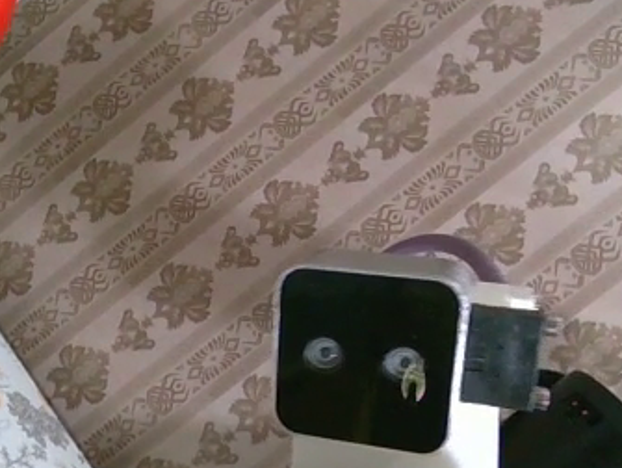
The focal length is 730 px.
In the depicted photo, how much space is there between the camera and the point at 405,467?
167 mm

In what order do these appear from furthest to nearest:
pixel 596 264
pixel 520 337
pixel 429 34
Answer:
pixel 429 34
pixel 596 264
pixel 520 337

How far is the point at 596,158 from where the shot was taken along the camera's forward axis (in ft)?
2.35

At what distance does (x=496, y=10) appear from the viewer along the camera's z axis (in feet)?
2.46

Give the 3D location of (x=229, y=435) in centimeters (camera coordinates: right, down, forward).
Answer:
(-8.0, 19.8, 69.4)

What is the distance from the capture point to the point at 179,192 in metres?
0.74

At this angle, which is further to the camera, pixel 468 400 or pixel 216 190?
pixel 216 190

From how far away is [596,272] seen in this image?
699 millimetres

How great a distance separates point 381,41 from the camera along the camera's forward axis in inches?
29.62

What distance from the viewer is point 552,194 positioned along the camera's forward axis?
2.344 feet

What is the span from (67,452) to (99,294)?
0.17 m

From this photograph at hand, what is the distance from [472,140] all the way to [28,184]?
459 mm

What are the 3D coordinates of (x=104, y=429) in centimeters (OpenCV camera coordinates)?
(-20.9, 19.8, 70.4)

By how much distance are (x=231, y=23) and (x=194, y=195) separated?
18.5 cm

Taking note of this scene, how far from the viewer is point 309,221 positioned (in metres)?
0.72

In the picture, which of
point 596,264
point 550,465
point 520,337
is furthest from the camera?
point 596,264

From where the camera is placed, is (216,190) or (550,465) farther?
(216,190)

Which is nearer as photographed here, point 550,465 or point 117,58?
point 550,465

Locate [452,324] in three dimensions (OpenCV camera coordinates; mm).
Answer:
(30, 20, 158)

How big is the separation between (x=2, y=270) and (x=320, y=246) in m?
0.34

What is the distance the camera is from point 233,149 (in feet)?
2.44

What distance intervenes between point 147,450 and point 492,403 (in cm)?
60.0

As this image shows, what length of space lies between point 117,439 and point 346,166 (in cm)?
35.7
